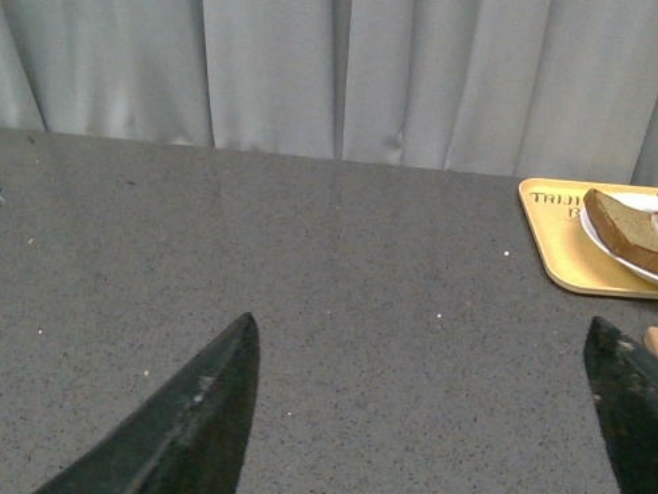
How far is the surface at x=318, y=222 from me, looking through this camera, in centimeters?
62.3 centimeters

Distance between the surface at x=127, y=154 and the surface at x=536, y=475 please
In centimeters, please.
65.8 centimeters

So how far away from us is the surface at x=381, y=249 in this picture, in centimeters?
57.7 centimeters

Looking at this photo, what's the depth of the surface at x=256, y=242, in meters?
0.587 meters

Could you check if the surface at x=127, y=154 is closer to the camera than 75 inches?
yes

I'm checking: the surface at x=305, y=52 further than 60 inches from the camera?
no

